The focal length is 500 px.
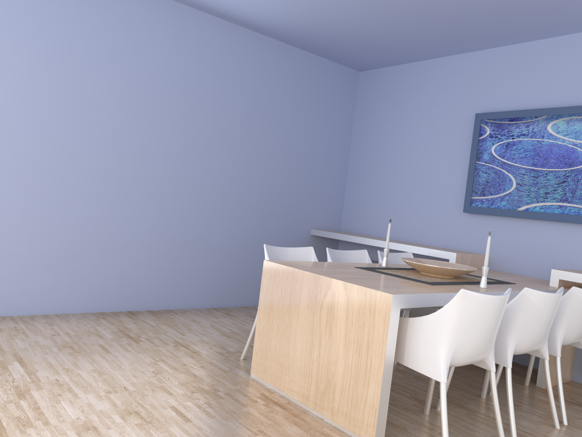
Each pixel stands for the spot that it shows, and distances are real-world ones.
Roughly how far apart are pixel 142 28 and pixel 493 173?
3.23m

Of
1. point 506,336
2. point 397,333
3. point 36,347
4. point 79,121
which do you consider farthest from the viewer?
point 79,121

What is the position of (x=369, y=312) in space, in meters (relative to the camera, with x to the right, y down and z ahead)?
(0.37, 0.45, 2.39)

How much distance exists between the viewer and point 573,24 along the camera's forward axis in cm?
386

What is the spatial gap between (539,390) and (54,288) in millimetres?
3661

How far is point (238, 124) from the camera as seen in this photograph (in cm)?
486

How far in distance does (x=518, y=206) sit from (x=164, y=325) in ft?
10.0

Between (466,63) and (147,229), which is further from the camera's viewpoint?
(466,63)

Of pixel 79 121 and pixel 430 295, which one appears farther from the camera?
pixel 79 121

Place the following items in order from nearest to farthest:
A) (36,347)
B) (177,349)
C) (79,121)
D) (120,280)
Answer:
(36,347) → (177,349) → (79,121) → (120,280)

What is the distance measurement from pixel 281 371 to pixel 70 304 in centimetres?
208

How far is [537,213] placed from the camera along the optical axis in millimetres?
4067

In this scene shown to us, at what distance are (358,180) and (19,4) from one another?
3605 mm

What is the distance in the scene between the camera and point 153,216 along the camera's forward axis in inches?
173

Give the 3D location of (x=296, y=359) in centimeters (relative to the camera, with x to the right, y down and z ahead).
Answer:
(3, 78, 277)

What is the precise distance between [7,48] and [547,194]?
4.21 metres

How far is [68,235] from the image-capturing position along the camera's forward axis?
3.97m

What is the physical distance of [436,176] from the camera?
4.92 meters

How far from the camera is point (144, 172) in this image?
4.32 m

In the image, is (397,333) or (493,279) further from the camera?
(493,279)

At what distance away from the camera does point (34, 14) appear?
3678 millimetres

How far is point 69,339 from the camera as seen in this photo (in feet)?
11.1

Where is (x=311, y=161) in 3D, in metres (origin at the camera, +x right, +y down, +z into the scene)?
(0.23, -0.62, 5.49)
